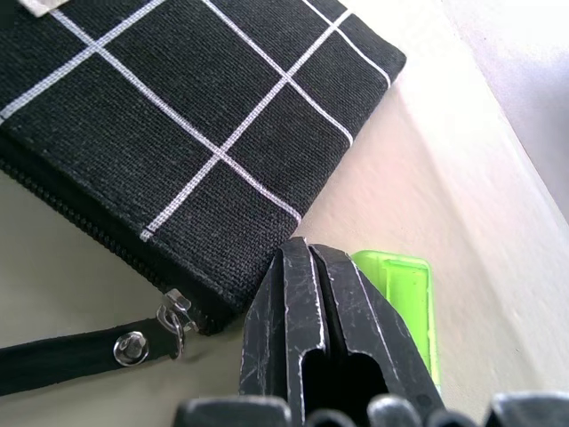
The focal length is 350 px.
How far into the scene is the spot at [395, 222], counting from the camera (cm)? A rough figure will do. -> Depth: 13 cm.
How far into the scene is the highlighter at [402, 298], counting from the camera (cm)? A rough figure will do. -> Depth: 11 cm.
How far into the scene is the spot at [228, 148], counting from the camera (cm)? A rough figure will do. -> Depth: 10 cm.
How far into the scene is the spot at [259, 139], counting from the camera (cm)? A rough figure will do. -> Depth: 10 cm.
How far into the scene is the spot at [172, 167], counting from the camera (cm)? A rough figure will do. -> Depth: 9 cm.
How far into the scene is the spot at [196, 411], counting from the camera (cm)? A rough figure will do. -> Depth: 4 cm.
